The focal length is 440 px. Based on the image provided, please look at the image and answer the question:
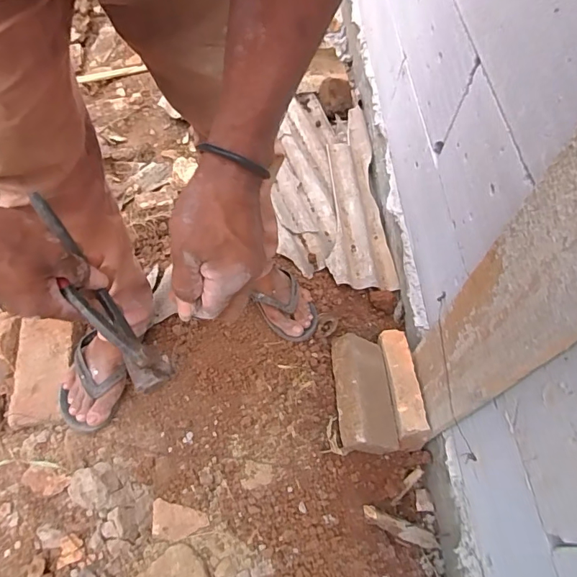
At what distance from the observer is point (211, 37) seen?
49.6 cm

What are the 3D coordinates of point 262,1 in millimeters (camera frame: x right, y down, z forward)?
(-16, -179, 277)

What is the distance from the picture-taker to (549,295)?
18.33 inches

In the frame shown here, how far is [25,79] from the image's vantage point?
429 mm

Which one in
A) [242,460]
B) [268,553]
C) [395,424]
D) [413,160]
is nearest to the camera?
[268,553]

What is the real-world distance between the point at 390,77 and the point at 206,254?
0.96m

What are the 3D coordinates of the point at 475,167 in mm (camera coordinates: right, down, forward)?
(278, -179, 661)

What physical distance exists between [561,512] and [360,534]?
0.30 meters

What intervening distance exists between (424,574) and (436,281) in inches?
19.12

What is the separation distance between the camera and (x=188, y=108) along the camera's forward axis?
0.59 metres

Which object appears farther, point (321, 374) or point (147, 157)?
point (147, 157)

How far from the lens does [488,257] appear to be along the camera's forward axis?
0.59 metres

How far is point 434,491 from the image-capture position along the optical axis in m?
0.81

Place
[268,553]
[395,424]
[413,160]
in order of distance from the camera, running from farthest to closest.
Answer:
1. [413,160]
2. [395,424]
3. [268,553]

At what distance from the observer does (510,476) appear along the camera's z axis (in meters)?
0.58

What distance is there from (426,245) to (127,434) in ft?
2.09

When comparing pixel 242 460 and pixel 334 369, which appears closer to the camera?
pixel 242 460

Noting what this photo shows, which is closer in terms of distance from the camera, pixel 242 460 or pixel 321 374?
pixel 242 460

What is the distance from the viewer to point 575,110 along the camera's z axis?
0.45m

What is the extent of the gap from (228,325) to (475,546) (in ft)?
1.80

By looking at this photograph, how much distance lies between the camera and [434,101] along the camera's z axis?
31.98 inches

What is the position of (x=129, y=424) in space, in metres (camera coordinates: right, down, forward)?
(-0.265, 0.228, 0.744)

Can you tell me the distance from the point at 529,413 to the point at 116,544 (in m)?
0.59
